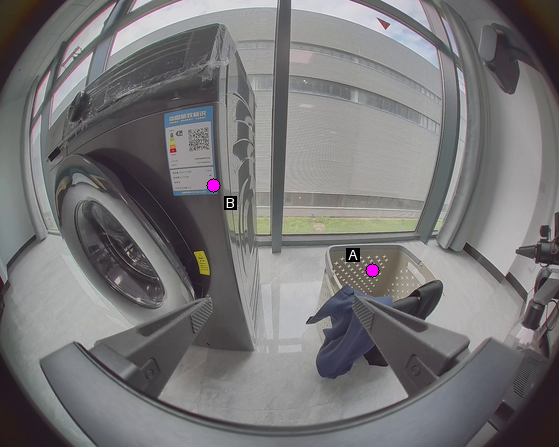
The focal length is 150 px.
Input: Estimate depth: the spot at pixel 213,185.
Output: 7.1 inches.
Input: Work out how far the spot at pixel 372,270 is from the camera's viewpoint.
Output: 22.6 inches.
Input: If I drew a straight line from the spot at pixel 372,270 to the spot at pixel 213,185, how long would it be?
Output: 26.5 inches.
